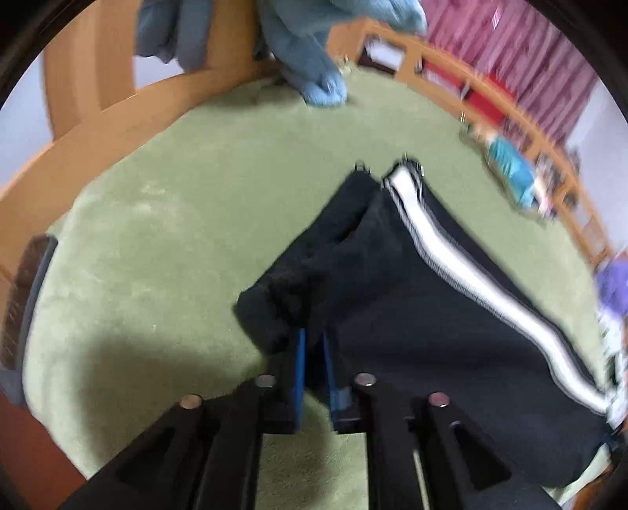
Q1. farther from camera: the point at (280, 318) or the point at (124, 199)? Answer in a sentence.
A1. Comparing the point at (124, 199) and the point at (280, 318), the more distant object is the point at (124, 199).

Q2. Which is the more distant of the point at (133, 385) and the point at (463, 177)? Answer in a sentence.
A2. Seen from the camera, of the point at (133, 385) and the point at (463, 177) the further one is the point at (463, 177).

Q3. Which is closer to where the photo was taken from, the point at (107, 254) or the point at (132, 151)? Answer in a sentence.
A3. From the camera's viewpoint, the closer of the point at (107, 254) and the point at (132, 151) is the point at (107, 254).

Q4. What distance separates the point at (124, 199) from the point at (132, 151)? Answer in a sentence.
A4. The real-world distance between the point at (124, 199) and the point at (132, 151) is approximately 9.5 cm.

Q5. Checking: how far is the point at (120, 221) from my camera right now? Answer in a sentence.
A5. The point at (120, 221) has a depth from the camera of 14.4 cm.

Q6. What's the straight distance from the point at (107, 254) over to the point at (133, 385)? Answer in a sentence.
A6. Going straight from the point at (107, 254) to the point at (133, 385) covers 9.5 cm.

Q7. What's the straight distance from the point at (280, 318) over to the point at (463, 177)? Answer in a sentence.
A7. The point at (463, 177) lies at a distance from the point at (280, 318) of about 46.6 cm.

